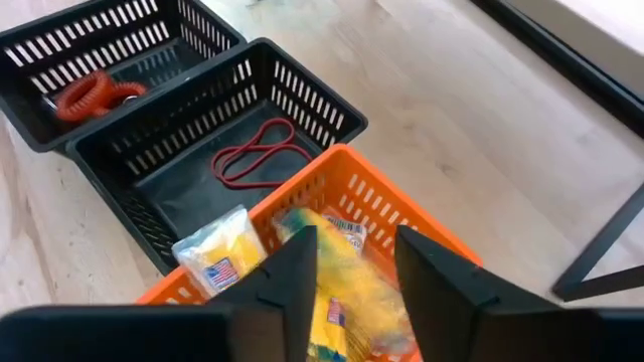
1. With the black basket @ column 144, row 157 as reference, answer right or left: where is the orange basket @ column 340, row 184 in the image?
Right
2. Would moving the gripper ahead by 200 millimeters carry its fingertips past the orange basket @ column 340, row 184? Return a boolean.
True
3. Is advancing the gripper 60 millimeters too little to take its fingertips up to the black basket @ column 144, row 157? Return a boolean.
True
